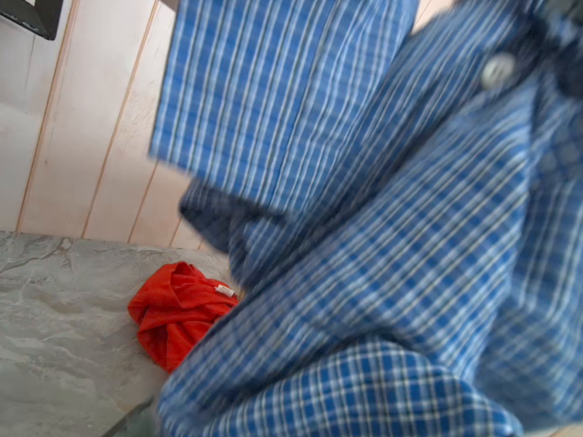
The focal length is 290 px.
Check whether the pale button at (497, 69) lies right of the TCP. True or false? true
left or right of the gripper, the small white label at (223, 290)? left
Compute the distance from the fingertips to the red cloth at (175, 314). Use m. Number only. 0.323
Ignoring left-right and up-down, how far ahead of the fingers along the approach axis is the small white label at (223, 290)? Use m. Number only. 0.304
What distance along the pointing axis separates the jaws from the pale button at (497, 69)? Use m. Number only. 0.075
